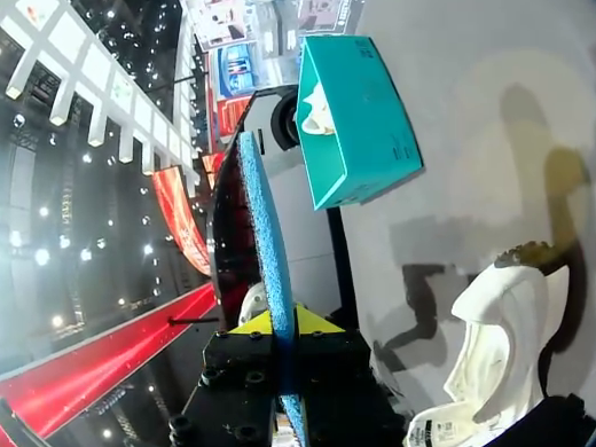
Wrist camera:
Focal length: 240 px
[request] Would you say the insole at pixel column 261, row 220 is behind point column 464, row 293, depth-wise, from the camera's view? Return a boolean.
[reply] False
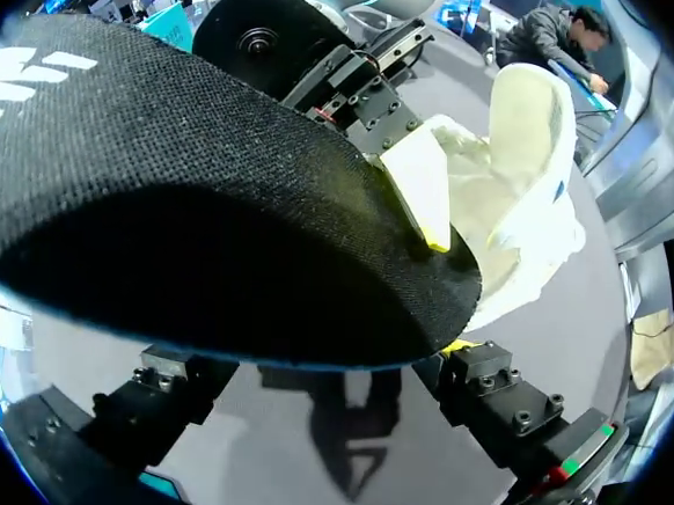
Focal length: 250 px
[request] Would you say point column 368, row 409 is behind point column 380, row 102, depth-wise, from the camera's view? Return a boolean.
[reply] True
